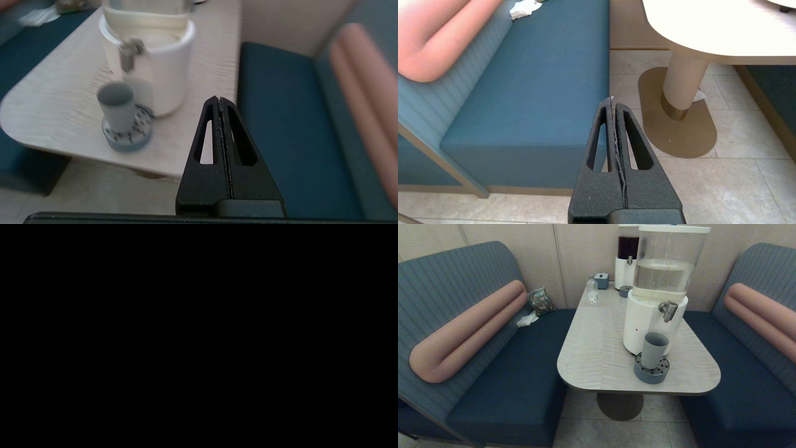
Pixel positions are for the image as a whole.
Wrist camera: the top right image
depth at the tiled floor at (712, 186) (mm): 1001
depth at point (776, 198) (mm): 966
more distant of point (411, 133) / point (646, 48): point (646, 48)
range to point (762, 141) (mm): 1168
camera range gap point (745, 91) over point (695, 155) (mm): 317
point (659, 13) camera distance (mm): 516
